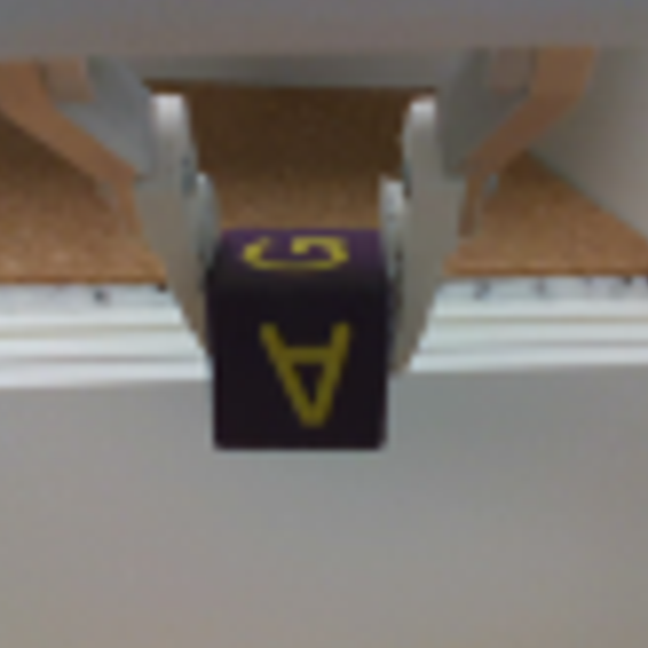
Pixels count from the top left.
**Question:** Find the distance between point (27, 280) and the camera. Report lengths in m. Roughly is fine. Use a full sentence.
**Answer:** The z-distance from the camera to point (27, 280) is 0.30m.

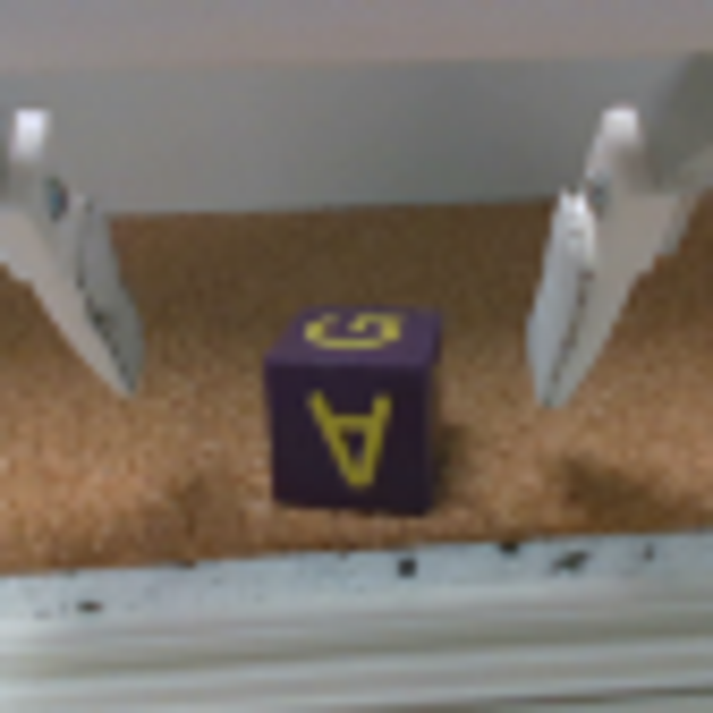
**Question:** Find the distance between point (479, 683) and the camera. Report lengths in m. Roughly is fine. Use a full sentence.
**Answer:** The z-distance from the camera to point (479, 683) is 0.16m.

